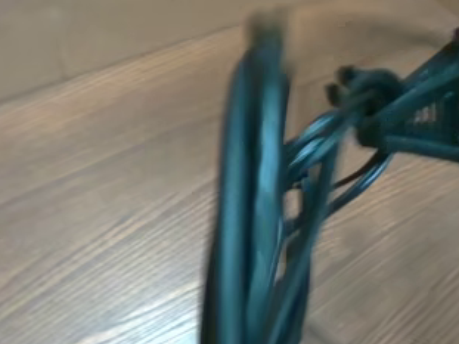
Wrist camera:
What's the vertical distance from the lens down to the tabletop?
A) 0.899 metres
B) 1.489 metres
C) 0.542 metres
C)
